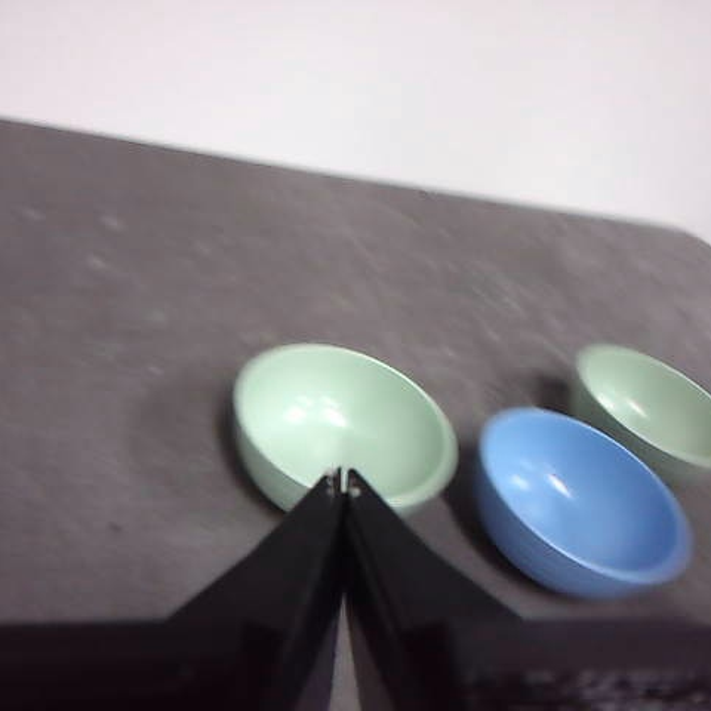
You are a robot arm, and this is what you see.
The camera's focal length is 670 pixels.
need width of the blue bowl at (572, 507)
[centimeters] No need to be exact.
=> 13 centimeters
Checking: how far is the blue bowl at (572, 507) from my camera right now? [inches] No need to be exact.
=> 19 inches
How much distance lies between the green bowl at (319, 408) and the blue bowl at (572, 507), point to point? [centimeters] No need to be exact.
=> 19 centimeters
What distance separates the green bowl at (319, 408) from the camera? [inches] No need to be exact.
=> 18 inches
